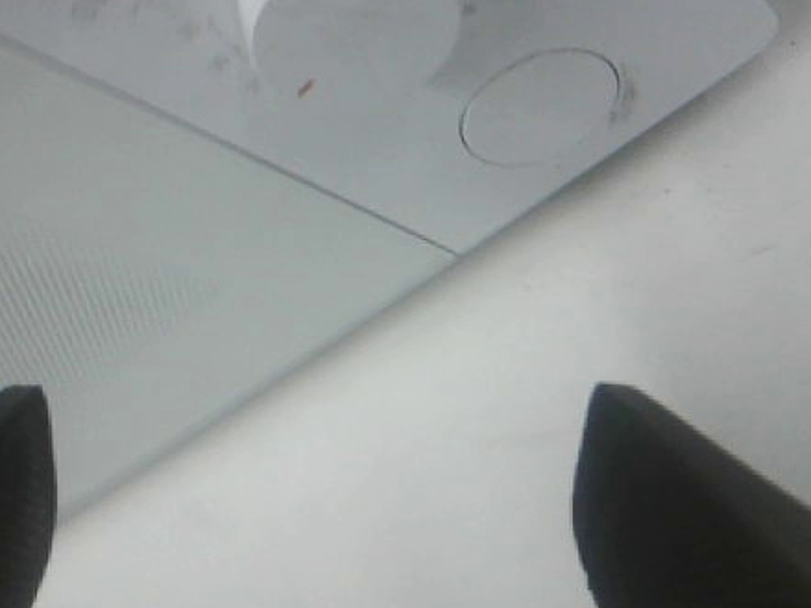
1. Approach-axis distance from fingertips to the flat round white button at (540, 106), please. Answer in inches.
About 3.8 in, forward only.
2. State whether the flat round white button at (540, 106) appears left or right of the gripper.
Right.
